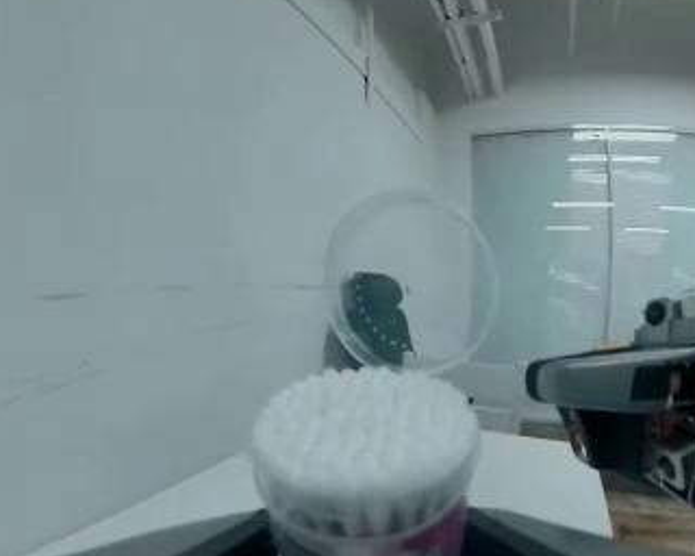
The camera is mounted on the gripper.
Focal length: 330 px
Find the depth of the cotton swab container at 365,502. I need it in cm. No need to be exact. Write numbers in words.
Answer: five centimetres
Find the depth of the point at 524,213. I need it in cm. No need to be exact. Write numbers in words.
Answer: two hundred forty centimetres
Find the depth of the point at 663,248. I need it in cm. No need to be exact. Write numbers in words.
Answer: one hundred eighty-six centimetres
Find the depth of the point at 622,157. I need it in cm. No need to be exact. Write numbers in words.
Answer: two hundred three centimetres
Find the depth of the point at 329,331. I need it in cm. No need to be exact. Write numbers in words.
Answer: one hundred twenty-six centimetres
Find the depth of the point at 448,183. I need it in cm. No need to be exact. Write numbers in words.
Answer: two hundred sixty-seven centimetres
